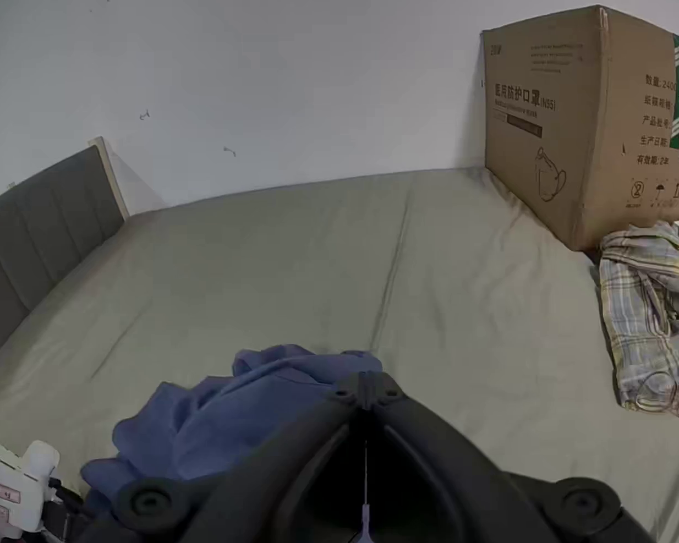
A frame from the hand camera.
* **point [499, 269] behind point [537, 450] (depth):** 26.4 centimetres
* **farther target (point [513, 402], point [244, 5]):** point [244, 5]
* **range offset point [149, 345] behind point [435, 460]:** 43.3 centimetres
